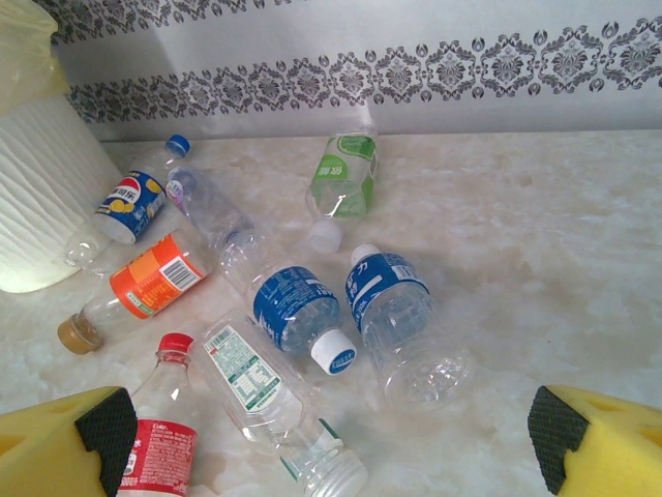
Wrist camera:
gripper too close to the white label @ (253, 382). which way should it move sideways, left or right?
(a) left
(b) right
(b) right
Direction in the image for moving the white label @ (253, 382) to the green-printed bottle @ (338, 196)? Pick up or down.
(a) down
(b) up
(b) up
